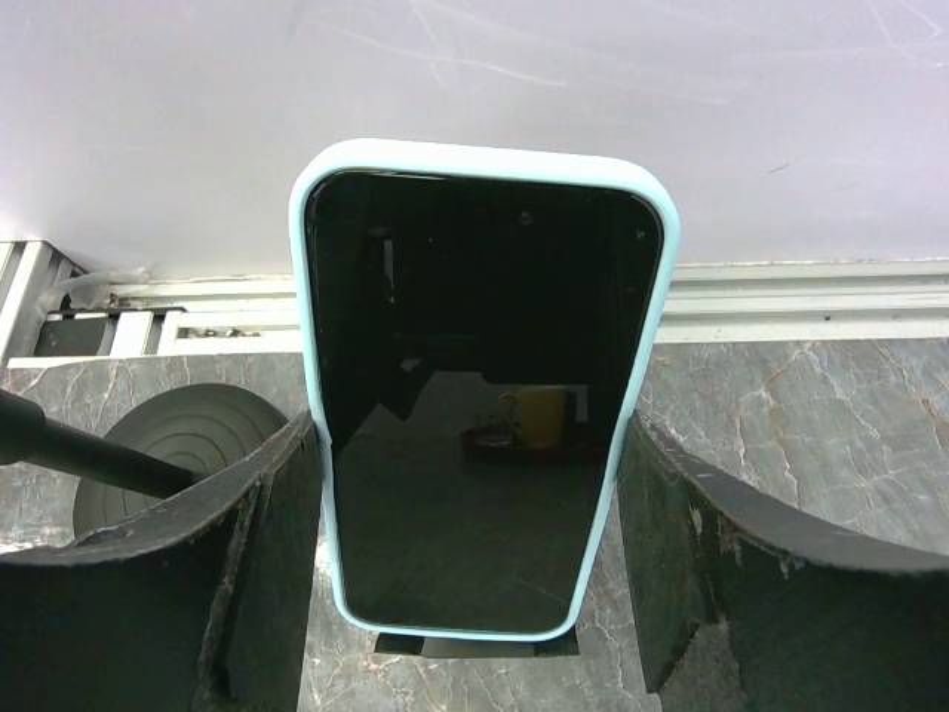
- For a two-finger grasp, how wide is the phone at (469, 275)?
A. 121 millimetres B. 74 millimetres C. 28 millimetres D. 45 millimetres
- B.
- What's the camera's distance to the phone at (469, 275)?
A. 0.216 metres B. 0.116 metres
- B.
